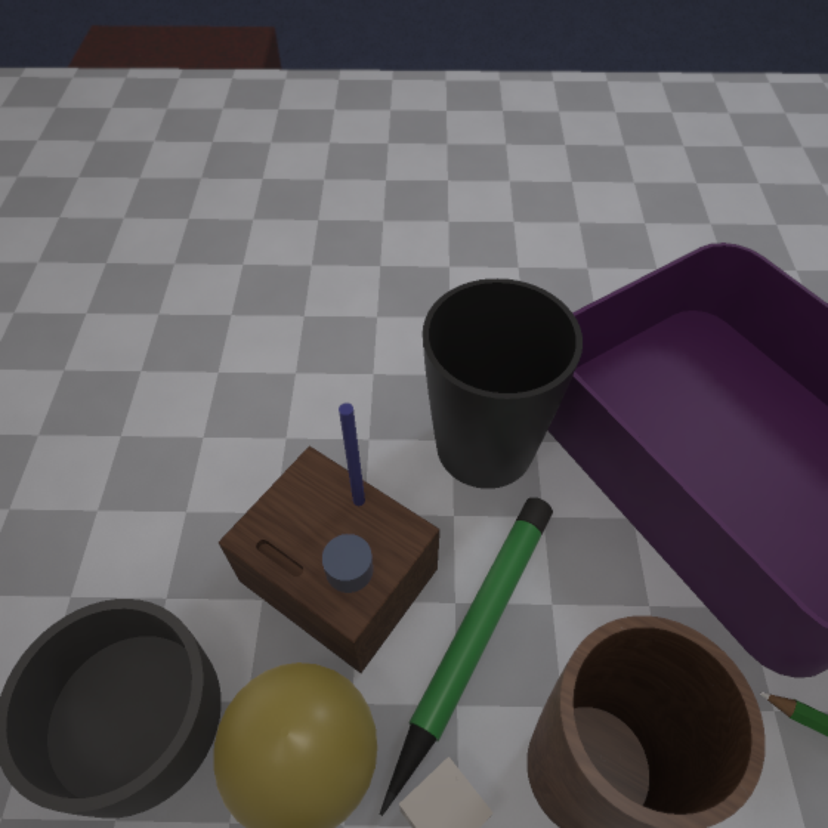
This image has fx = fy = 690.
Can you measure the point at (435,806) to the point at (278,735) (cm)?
6.3
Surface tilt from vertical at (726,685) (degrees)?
1
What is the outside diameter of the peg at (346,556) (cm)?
1.8
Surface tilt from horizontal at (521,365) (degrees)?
84
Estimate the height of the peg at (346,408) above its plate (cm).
6.5
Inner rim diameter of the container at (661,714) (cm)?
4.7
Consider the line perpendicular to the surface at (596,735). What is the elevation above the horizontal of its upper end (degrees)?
90
